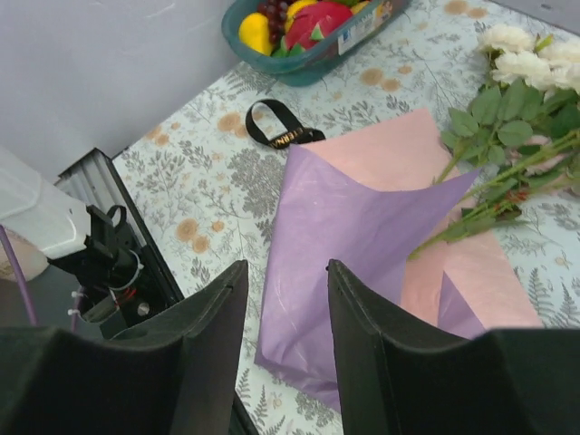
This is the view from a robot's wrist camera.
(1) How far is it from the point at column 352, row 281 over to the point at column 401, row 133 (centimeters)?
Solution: 47.7 cm
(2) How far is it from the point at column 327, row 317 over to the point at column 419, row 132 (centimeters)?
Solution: 31.1 cm
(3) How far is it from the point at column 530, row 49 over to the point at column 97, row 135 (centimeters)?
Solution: 76.0 cm
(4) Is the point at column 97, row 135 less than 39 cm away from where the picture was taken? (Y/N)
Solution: N
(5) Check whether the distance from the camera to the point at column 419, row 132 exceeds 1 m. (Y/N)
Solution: N
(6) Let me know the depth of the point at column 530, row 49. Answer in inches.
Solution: 19.5 in
